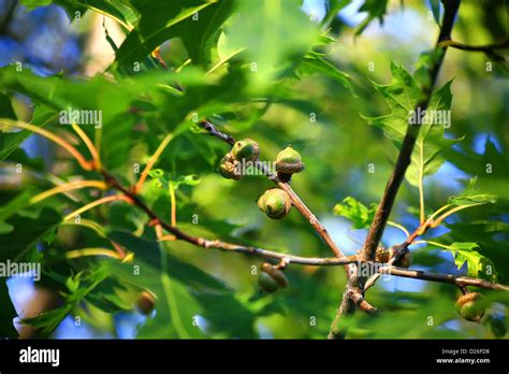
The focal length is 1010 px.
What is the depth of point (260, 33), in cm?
41.1
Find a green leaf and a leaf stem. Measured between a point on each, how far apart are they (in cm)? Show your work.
Green leaf: pixel (408, 115), depth ≈ 52.0 cm
Leaf stem: pixel (96, 204), depth ≈ 47.4 cm
Gap across the image ≈ 16.0 cm
Depth gap = 52.0 − 47.4 = 4.6 cm
Straight-line distance = √(gap across the image² + depth gap²) = √(16.0² + 4.6²) = 16.6 cm
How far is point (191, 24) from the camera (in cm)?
49.9
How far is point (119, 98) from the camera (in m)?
0.415
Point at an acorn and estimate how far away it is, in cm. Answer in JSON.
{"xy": [288, 163], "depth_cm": 52.0}
